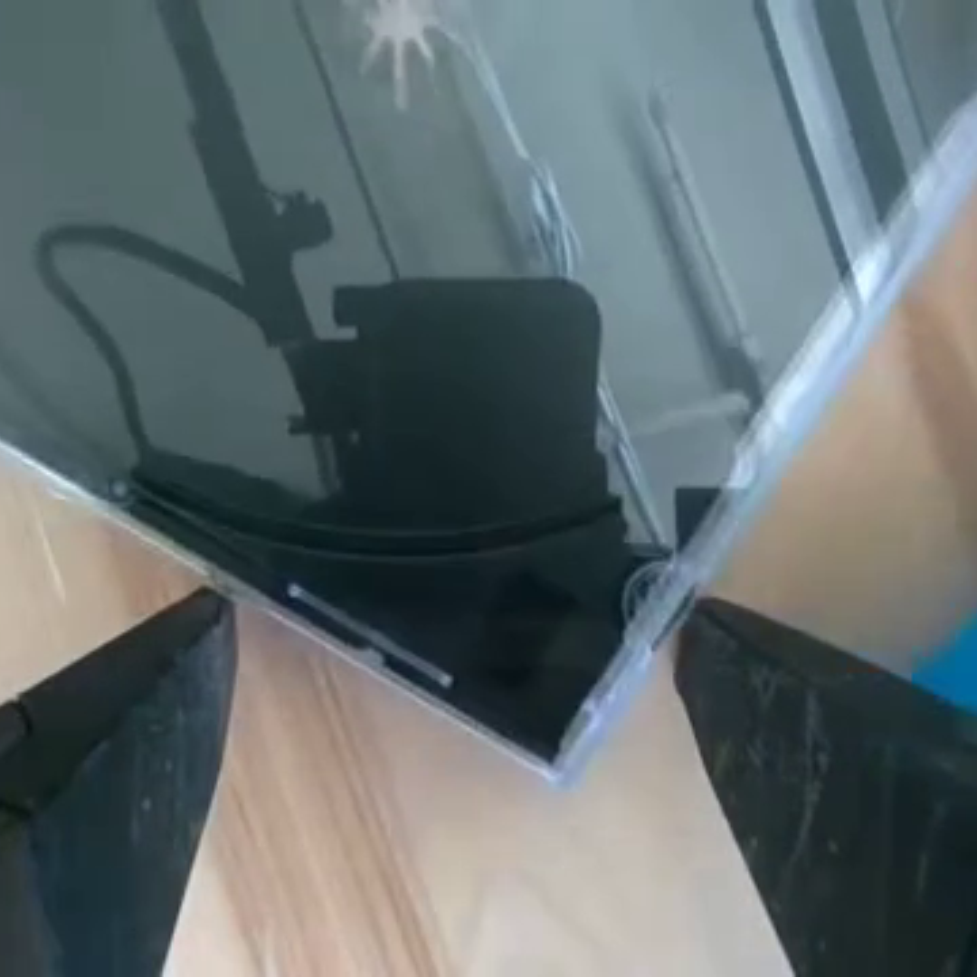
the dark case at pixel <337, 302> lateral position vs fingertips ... left: 1.7 centimetres
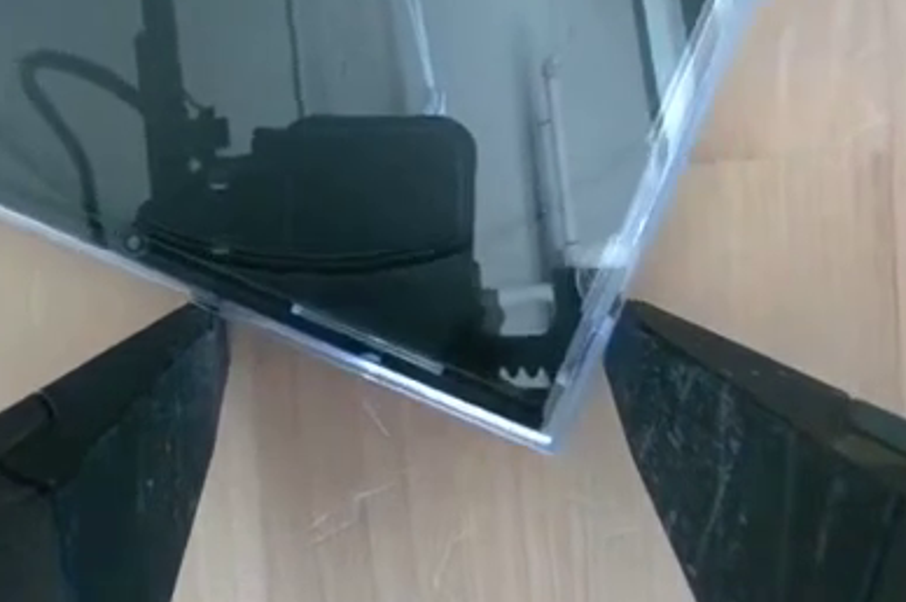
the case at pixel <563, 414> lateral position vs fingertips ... right: 2.1 centimetres
